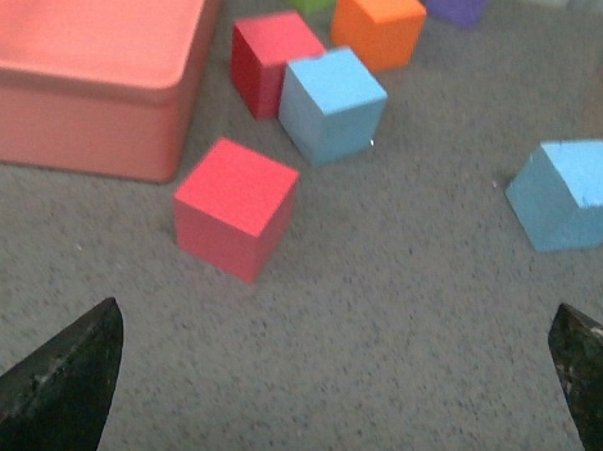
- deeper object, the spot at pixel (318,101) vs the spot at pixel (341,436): the spot at pixel (318,101)
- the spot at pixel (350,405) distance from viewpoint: 30.3 centimeters
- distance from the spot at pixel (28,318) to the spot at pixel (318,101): 23.9 centimeters
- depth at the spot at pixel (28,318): 30.0 centimeters
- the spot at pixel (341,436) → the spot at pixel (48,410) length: 24.5 centimeters
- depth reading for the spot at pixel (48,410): 7.2 centimeters
